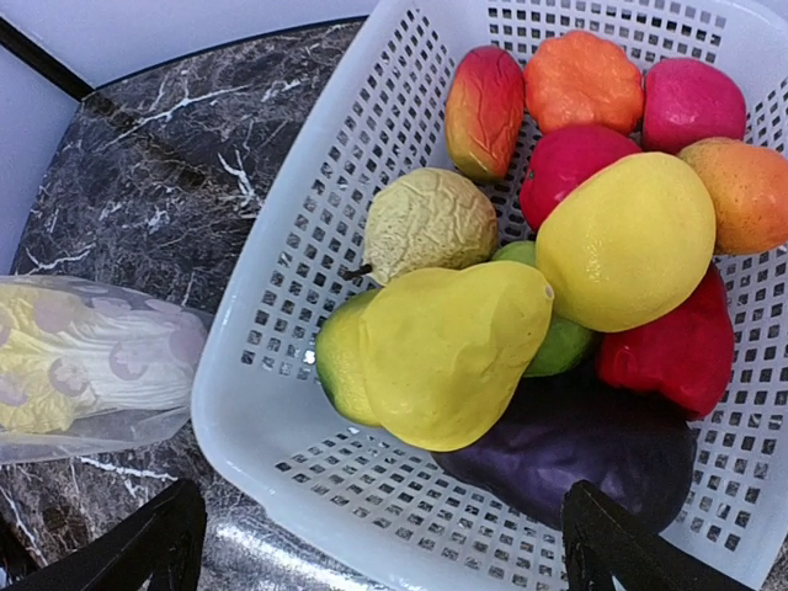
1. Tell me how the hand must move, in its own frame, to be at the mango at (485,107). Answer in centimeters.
6.3 to the right, 9.0 up, 20.4 forward
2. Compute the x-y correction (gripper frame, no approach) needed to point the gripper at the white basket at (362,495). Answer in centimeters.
1.0 to the left, 6.6 down
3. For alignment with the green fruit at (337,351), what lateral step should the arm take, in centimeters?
2.2 to the left
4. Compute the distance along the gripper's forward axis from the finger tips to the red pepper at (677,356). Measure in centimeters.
6.1
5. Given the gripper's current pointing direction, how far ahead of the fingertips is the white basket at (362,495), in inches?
2.2
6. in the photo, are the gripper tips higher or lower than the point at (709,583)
Higher
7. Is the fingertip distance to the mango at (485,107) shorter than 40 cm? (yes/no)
Yes
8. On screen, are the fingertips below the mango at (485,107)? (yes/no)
Yes
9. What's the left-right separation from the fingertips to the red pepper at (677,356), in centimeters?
12.5 to the right
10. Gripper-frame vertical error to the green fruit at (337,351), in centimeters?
2.3 down
